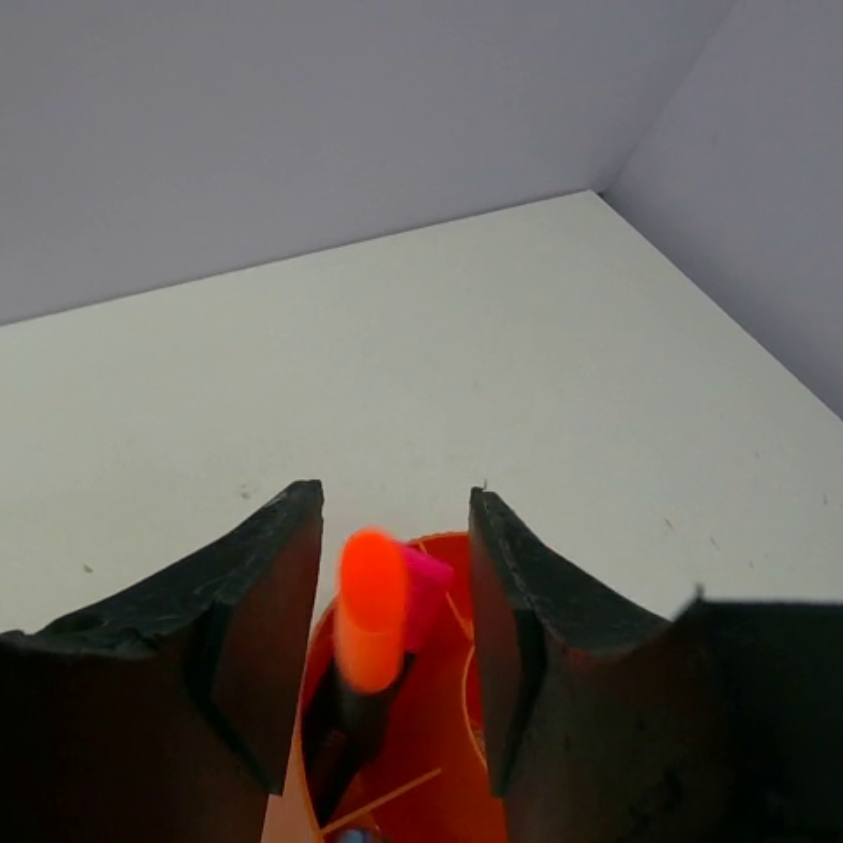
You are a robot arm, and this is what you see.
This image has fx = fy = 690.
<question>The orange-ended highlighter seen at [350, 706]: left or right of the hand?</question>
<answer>Left, no doubt.</answer>
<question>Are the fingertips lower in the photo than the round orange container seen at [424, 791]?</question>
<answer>No.</answer>
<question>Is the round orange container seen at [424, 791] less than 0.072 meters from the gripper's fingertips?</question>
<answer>no</answer>
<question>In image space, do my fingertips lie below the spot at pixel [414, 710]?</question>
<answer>No.</answer>
